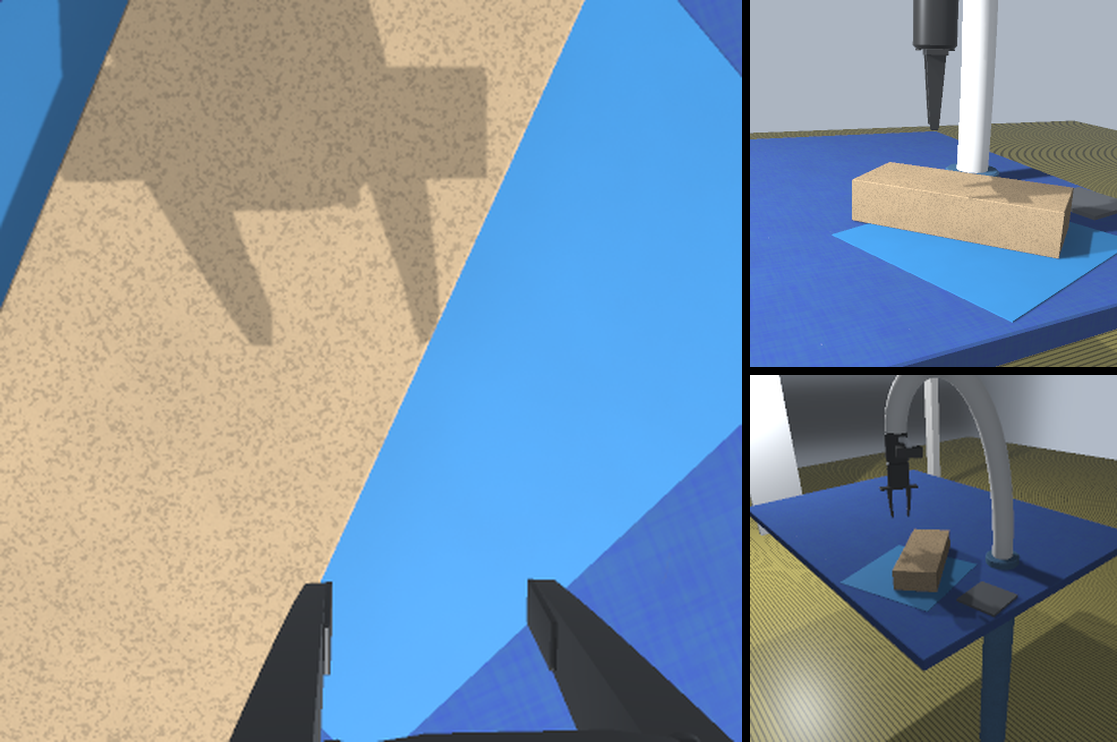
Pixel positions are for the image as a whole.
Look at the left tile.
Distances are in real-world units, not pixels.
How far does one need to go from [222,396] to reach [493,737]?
17.0 cm

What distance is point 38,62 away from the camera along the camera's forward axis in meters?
0.28

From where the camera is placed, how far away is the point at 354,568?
11.94 inches

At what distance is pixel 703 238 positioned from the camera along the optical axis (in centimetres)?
29.7

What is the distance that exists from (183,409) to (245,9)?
0.10 meters

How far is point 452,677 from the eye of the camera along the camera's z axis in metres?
0.31

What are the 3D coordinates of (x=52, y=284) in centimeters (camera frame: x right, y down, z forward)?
(-8.3, -2.2, 23.5)

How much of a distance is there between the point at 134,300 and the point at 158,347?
1.4cm

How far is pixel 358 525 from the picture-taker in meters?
0.30

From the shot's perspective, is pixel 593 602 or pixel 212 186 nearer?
pixel 212 186

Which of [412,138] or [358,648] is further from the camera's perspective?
[358,648]

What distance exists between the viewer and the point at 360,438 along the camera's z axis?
0.24 metres

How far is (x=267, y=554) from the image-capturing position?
24.6 cm

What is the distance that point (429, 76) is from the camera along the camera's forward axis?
23.4cm

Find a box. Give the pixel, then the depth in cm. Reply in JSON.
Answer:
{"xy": [203, 354], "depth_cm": 23.9}

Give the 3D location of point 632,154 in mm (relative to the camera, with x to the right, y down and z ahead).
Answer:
(86, -71, 293)

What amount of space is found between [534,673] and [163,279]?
7.35 inches
